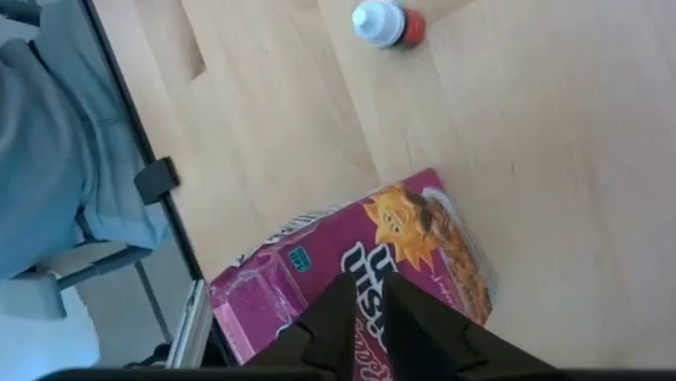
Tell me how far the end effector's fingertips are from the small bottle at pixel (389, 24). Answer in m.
Looks like 0.104 meters.
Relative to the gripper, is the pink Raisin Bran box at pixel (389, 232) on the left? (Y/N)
N
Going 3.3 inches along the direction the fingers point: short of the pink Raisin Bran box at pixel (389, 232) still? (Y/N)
N
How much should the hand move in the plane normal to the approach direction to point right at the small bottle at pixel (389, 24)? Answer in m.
Move 0.013 meters to the right and 0.073 meters up.
